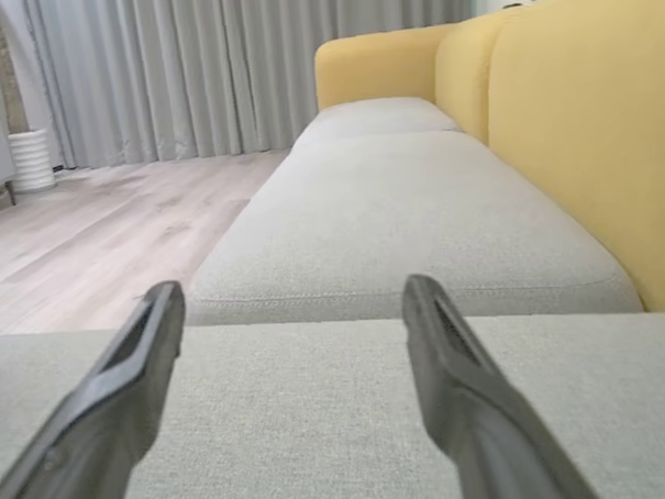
[request] What's the spatial distance between the long sofa located at (407,232) and the spot at (168,102), in metres?
[reply] Going straight from the long sofa located at (407,232) to the spot at (168,102) covers 3.42 m.
[request] As seen in the photo, which lies farther from the camera: the long sofa located at (407,232) or the spot at (343,51)?
[reply] Between the long sofa located at (407,232) and the spot at (343,51), the greater distance from the camera belongs to the spot at (343,51).
[request] Pick the nearer of the spot at (466,163) and the spot at (168,102).
[reply] In the comparison between the spot at (466,163) and the spot at (168,102), the closer to the camera is the spot at (466,163).
